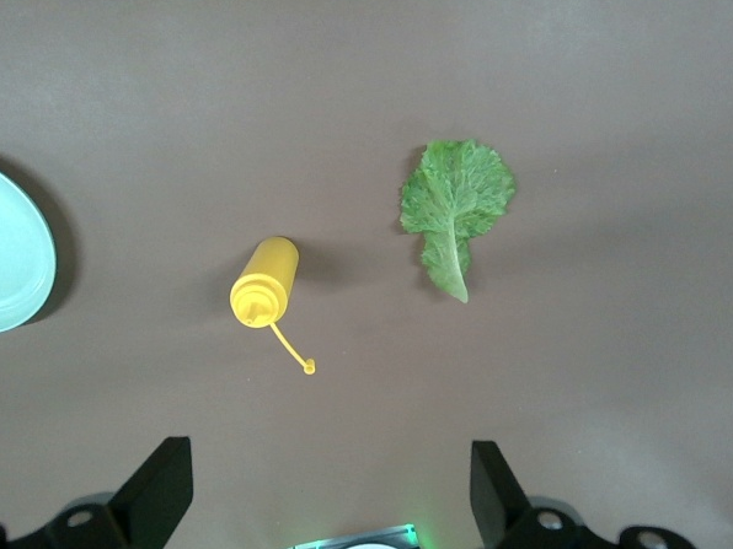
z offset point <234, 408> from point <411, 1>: 137 millimetres
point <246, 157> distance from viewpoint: 492 millimetres
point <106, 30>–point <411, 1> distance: 290 millimetres
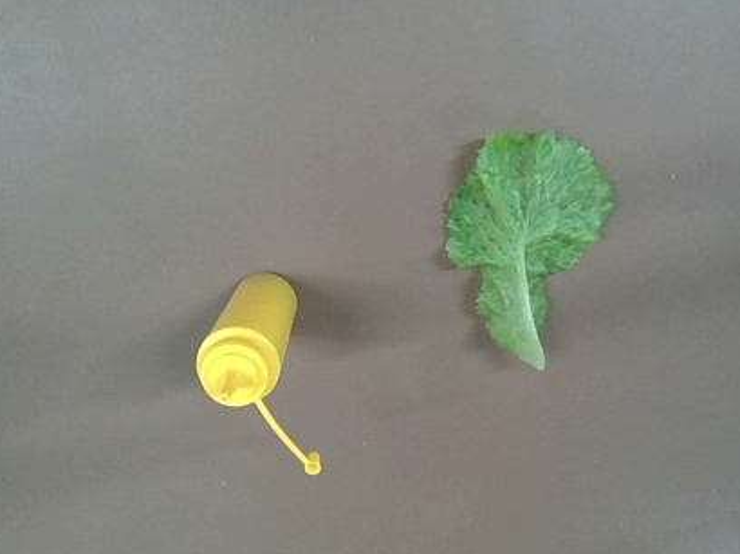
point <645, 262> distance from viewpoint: 533 millimetres
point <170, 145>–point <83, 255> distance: 105 millimetres
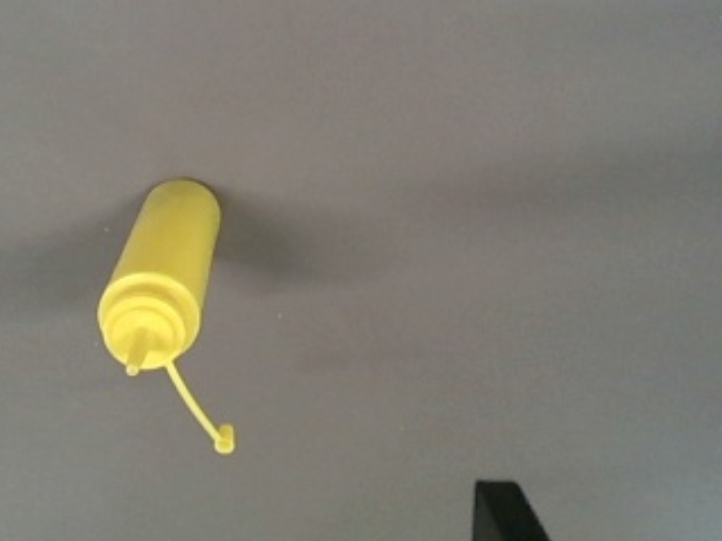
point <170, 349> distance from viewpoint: 398 millimetres
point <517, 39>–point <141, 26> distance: 213 millimetres
